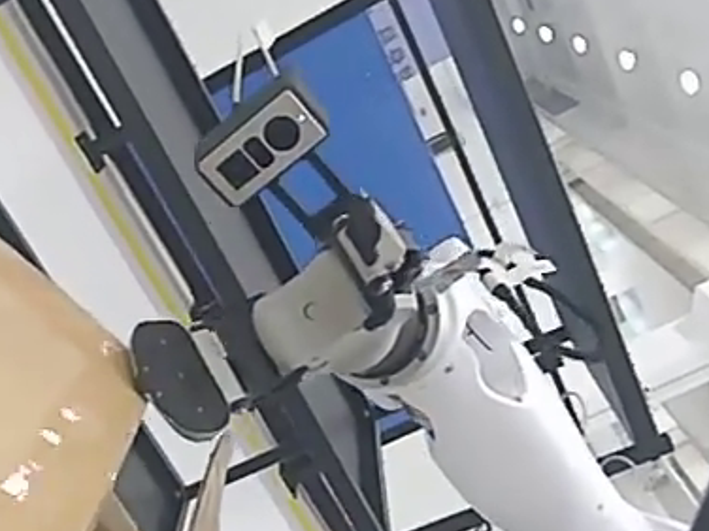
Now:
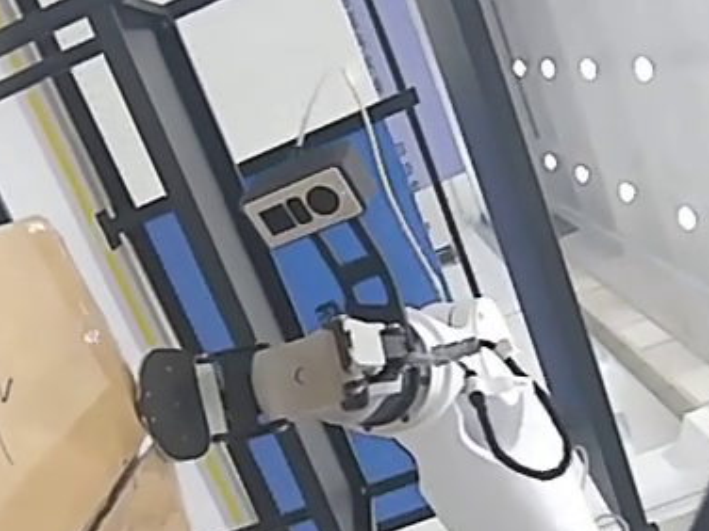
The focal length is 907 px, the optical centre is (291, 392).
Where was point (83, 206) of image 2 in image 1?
[62, 130]
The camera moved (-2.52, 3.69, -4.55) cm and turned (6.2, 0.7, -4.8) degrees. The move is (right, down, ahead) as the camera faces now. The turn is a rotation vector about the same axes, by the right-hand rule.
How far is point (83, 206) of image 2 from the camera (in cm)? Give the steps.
Match in image 1: (62, 130)
Lens distortion: small
Corrected for the turn = (62, 130) rotated by (-6.2, -0.7, 4.8) degrees = (74, 215)
Disparity in x = 74 - 83 = -9 px, too small to triangulate
Depth ≈ 307.8 cm
